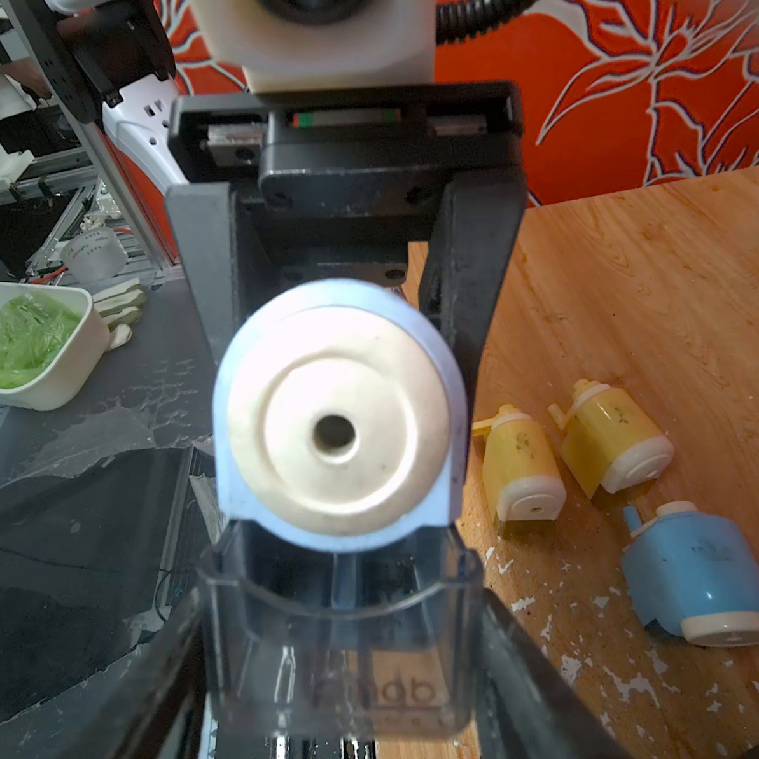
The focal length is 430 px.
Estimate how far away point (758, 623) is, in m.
0.255
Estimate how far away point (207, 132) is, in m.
0.125
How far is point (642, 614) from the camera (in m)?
0.316
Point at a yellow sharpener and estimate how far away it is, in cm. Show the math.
Location: (520, 469)
Endpoints: (483, 465), (556, 460)
Size in pixels = √((556 − 483)² + (465 − 460)²) = 73 px
Physical size ≈ 5.6 cm
Distance = focal length × physical size / size in pixels = 430 × 5.6 / 73 = 33.0 cm
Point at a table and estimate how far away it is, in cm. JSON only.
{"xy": [702, 330], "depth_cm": 47.6}
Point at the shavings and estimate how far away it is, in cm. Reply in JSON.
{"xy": [623, 686], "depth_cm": 30.4}
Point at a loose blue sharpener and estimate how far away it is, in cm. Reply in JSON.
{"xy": [695, 581], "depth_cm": 26.8}
